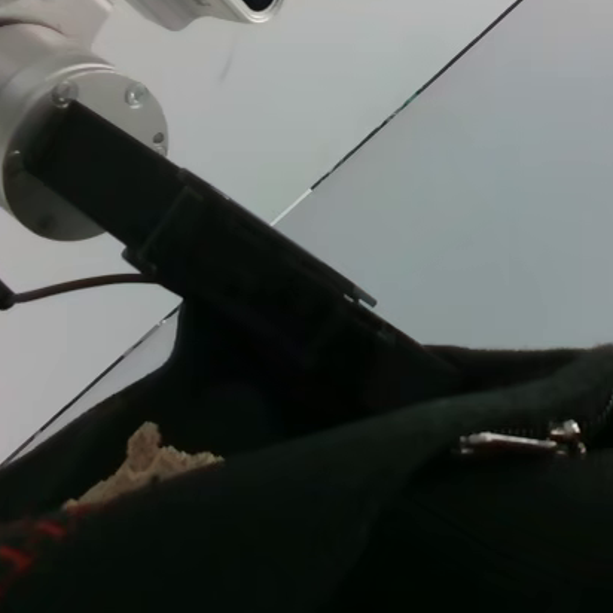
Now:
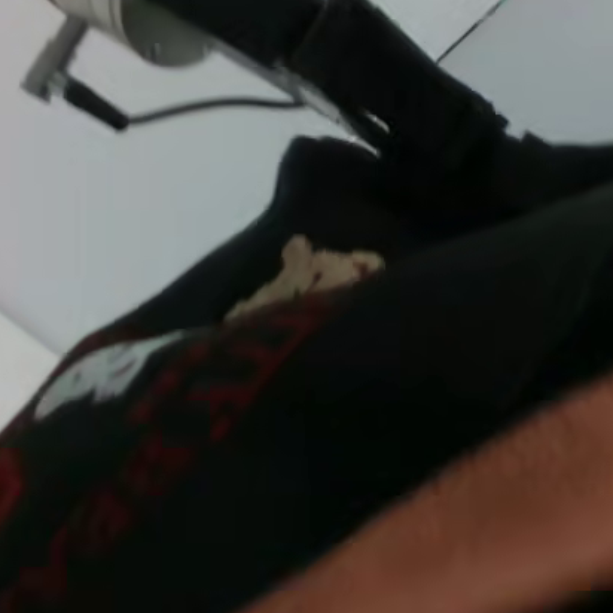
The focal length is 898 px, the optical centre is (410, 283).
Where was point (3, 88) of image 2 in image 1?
out of view
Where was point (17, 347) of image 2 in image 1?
out of view
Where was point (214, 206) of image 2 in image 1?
[108, 315]
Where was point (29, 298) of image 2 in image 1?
out of view
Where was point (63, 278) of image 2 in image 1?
out of view
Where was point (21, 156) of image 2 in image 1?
out of view
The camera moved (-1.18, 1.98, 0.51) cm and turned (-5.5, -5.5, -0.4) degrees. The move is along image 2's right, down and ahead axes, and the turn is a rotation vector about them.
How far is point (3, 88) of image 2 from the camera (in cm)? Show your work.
Match in image 1: out of view, so can't triangulate
Estimated depth ≈ 69.8 cm
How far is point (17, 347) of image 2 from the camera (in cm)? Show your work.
Match in image 1: out of view, so can't triangulate
Estimated depth ≈ 77.6 cm
